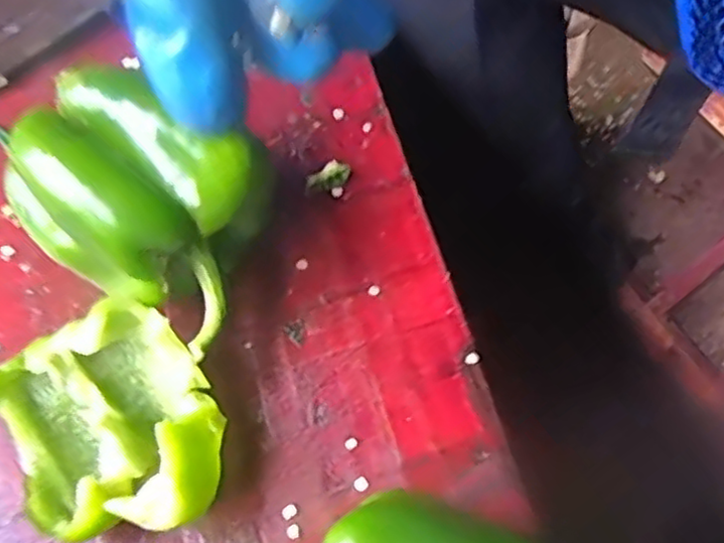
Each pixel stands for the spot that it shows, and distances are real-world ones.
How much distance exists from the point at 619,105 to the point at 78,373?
676 millimetres

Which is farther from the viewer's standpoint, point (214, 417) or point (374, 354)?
point (374, 354)

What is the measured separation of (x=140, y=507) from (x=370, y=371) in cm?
9.2

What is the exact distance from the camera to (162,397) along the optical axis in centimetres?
24.9

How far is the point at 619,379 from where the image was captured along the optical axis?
2.061 ft

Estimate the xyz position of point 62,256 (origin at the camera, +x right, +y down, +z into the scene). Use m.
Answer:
(-0.106, -0.005, 0.249)

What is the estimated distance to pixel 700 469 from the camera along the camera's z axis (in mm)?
571

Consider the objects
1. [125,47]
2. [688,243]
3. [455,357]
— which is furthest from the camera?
[688,243]

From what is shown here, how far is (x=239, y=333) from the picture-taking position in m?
0.271

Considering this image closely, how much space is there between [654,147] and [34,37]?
13.57 inches

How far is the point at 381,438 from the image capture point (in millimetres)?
248

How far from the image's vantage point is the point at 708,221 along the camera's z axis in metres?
0.689

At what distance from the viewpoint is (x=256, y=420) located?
256 mm

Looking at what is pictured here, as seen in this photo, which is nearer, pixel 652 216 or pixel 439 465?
pixel 439 465

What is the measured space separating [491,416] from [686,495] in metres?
0.410

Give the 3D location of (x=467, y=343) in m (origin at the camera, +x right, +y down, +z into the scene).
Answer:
(0.041, 0.028, 0.265)

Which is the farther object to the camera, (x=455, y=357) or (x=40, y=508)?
(x=455, y=357)

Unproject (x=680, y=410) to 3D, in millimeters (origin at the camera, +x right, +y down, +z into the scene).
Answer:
(284, 124, 599)

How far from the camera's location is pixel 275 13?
147 mm

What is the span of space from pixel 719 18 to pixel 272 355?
240mm

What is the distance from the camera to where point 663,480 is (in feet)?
1.892

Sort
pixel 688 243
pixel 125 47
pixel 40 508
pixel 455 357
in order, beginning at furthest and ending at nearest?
1. pixel 688 243
2. pixel 125 47
3. pixel 455 357
4. pixel 40 508

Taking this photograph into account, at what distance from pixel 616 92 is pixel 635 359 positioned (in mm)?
314
